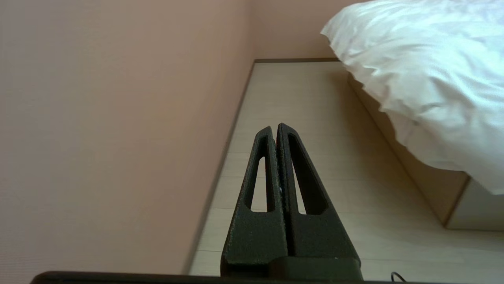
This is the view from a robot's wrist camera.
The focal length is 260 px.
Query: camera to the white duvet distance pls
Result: The depth is 62.6 cm.
